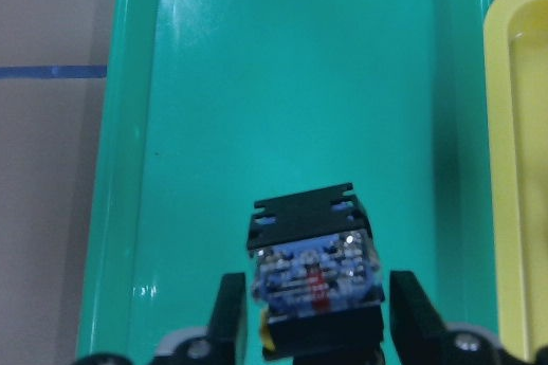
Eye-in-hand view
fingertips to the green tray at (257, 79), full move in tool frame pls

28 millimetres left, 67 millimetres up and 192 millimetres forward

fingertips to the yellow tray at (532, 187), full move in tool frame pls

147 millimetres right, 0 millimetres up and 151 millimetres forward

